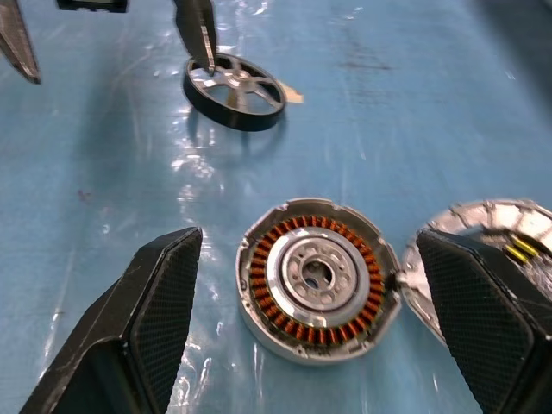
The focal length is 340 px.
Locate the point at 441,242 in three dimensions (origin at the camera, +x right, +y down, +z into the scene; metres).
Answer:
(0.045, 0.009, 0.091)

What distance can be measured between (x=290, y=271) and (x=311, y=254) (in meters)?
0.016

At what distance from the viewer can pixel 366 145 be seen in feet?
0.996

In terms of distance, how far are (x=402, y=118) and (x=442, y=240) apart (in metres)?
0.270

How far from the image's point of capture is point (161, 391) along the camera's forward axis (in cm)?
7.0

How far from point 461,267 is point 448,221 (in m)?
0.143

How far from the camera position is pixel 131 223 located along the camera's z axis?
22.7 cm

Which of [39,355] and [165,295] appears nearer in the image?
[165,295]

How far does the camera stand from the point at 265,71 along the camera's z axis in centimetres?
30.8

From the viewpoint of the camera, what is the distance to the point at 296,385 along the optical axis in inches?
7.50

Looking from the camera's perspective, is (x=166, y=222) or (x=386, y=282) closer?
(x=386, y=282)

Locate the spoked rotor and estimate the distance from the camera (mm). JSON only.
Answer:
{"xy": [233, 91], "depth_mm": 279}

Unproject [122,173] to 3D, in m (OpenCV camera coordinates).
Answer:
(-0.109, -0.025, 0.248)

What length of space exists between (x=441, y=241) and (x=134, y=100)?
275 mm

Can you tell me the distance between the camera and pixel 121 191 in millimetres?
239

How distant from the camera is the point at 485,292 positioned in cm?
7.2

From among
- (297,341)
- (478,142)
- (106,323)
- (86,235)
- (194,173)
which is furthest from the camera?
(478,142)

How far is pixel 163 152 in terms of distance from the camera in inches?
10.38

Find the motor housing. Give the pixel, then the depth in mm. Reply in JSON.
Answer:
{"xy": [314, 278], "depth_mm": 195}
